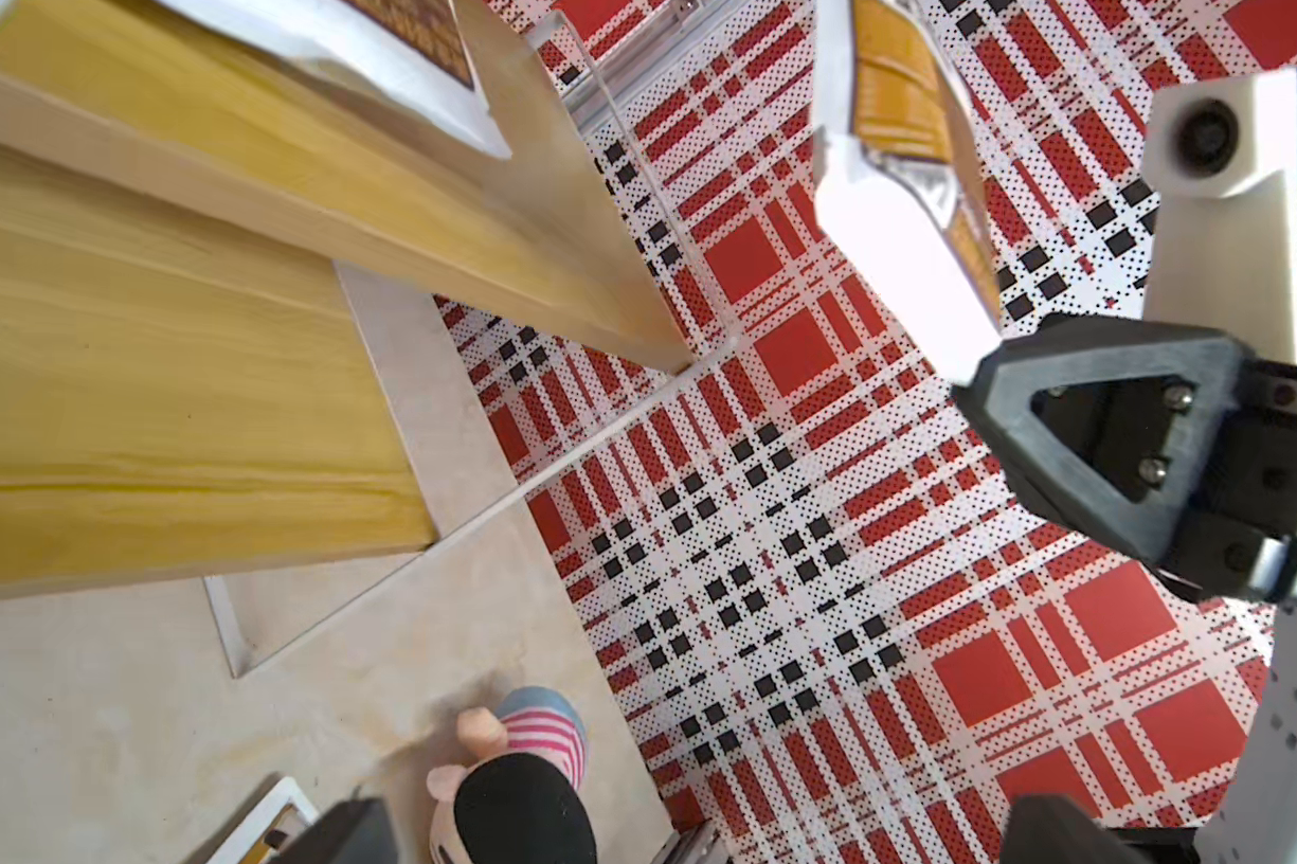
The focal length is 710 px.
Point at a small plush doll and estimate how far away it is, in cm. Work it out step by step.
Location: (512, 837)
Endpoints: (431, 824), (586, 817)
Size in the image = sqrt((586 - 431)^2 + (824 - 817)^2) = 155 px
Actual size: about 9.8 cm
Distance from the camera = focal length * actual size / size in the image = 710 * 9.8 / 155 = 44.9 cm
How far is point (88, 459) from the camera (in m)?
0.257
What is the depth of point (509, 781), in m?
0.468
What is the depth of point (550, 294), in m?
0.235
